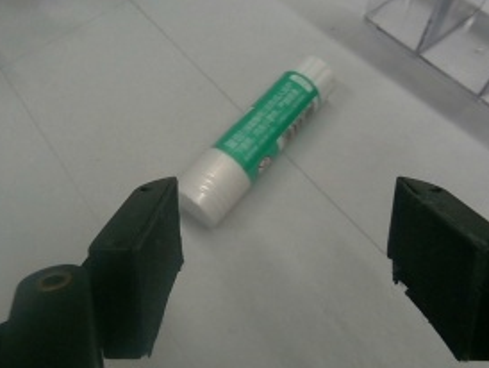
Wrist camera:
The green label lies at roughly 0.170 metres from the camera.
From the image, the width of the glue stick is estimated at 0.022 metres.
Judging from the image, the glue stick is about 0.096 metres long.
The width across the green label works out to 0.023 metres.
